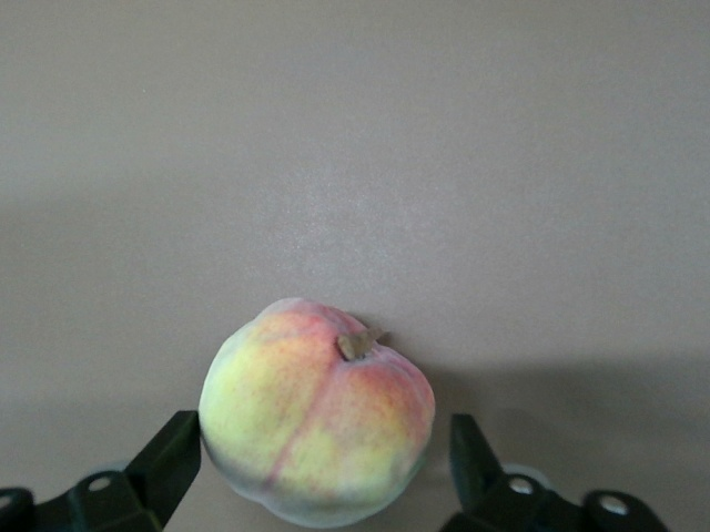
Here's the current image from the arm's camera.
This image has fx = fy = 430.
Find the peach and give the pixel.
(316, 411)

